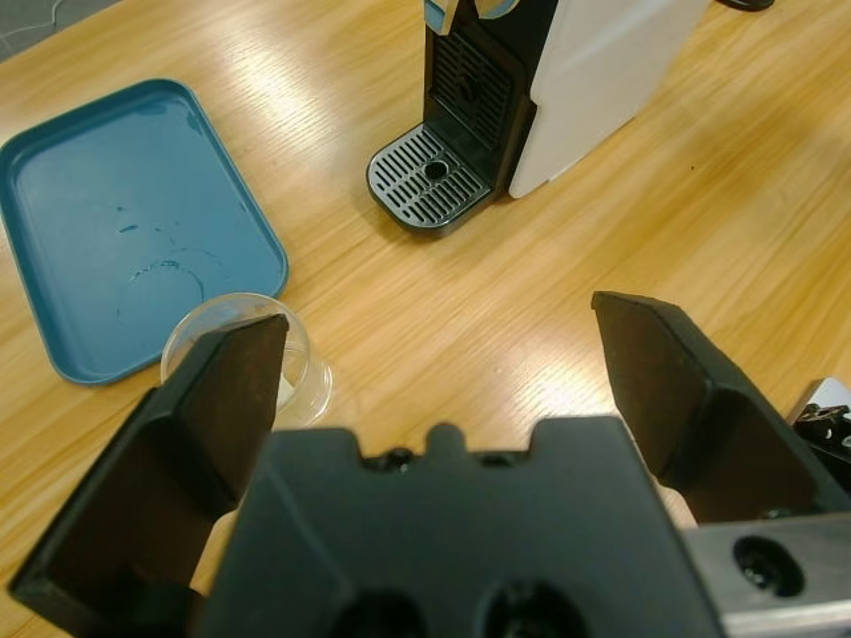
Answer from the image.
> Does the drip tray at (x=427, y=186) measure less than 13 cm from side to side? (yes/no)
yes
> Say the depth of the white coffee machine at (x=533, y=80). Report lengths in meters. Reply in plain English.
The white coffee machine at (x=533, y=80) lies at roughly 0.219 m from the camera.
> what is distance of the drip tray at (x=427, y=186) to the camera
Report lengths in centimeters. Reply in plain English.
The distance between the lens and the drip tray at (x=427, y=186) is 30.7 cm.
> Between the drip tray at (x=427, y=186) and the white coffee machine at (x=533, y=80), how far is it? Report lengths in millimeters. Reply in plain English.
The direct distance between the white coffee machine at (x=533, y=80) and the drip tray at (x=427, y=186) works out to 110 mm.
